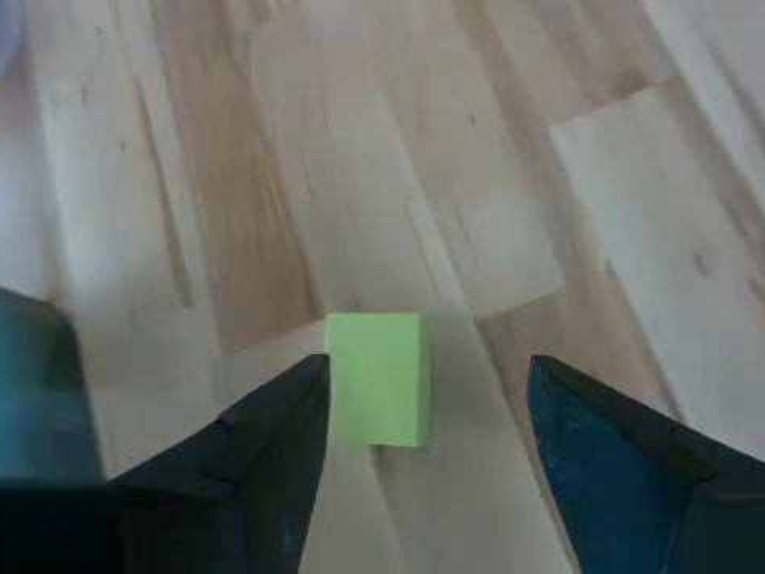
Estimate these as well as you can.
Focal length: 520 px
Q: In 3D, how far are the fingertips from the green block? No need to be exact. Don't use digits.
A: Forty millimetres.
